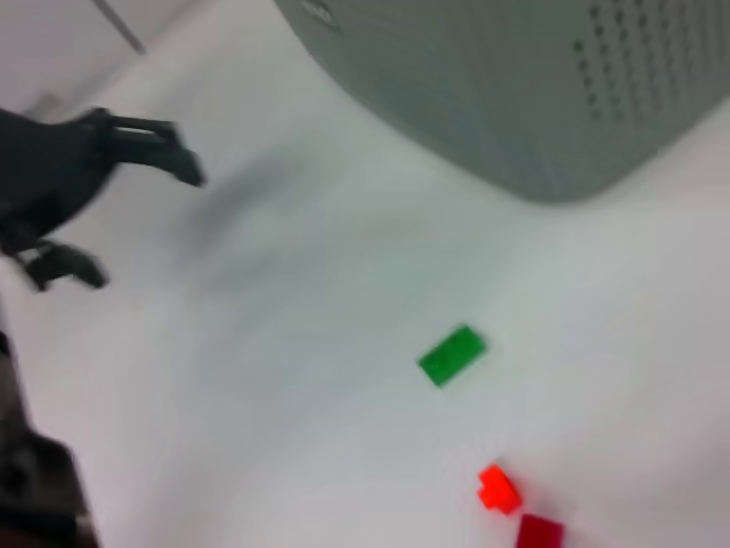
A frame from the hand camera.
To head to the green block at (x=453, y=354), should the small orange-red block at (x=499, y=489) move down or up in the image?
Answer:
Up
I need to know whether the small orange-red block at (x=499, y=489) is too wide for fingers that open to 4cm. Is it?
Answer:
Nope
